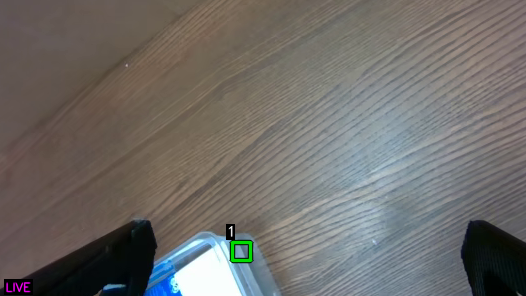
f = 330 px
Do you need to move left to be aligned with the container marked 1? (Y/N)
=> Y
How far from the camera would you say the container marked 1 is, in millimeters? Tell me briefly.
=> Estimated at 392 millimeters.
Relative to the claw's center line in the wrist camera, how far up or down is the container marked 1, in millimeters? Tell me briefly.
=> 237 millimeters down relative to the gripper axis.
